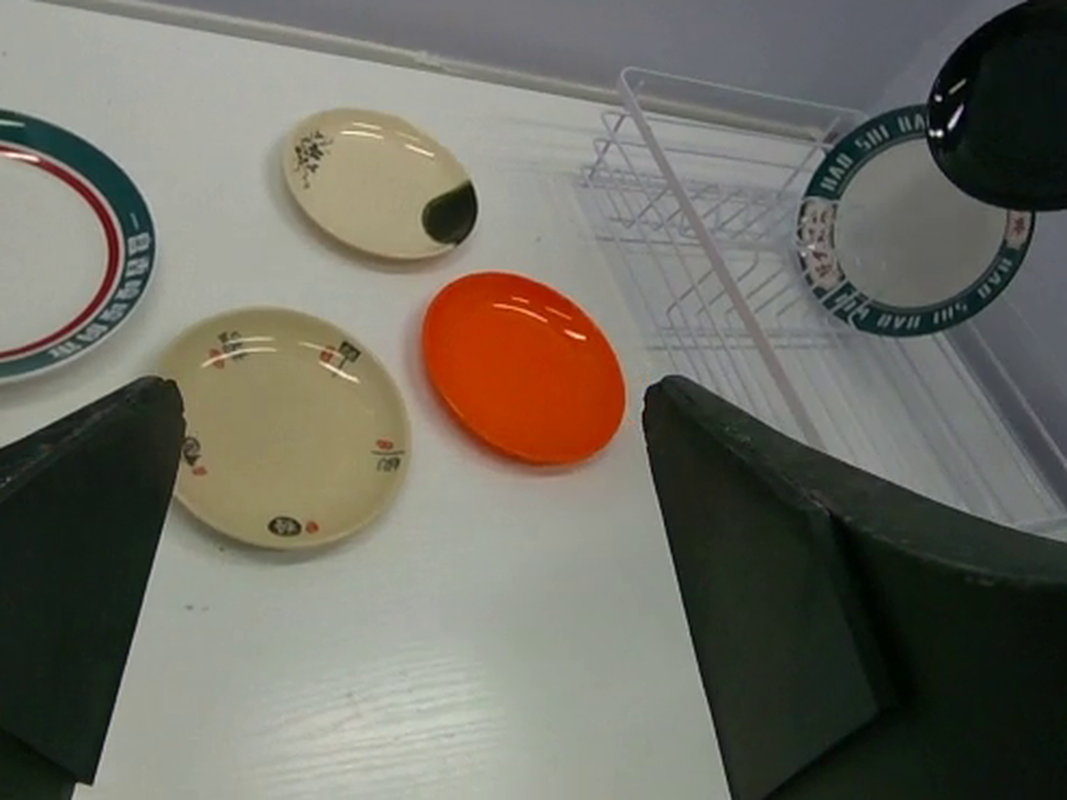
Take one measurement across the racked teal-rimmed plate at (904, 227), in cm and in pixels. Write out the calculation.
True size: about 19.0 cm
Opposite edges: (824, 157), (978, 311)
Apparent size = sqrt((978 - 824)^2 + (311 - 157)^2) = 218 px
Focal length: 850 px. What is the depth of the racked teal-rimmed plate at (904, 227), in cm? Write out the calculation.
Depth = focal length * true size / apparent size = 850 * 19.0 / 218 = 74.1 cm
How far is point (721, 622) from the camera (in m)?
0.111
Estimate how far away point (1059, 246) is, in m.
0.797
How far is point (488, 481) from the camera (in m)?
0.512
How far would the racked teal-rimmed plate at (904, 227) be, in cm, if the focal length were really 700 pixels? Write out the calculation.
Depth = focal length * true size / apparent size = 700 * 19.0 / 218 = 61.0 cm
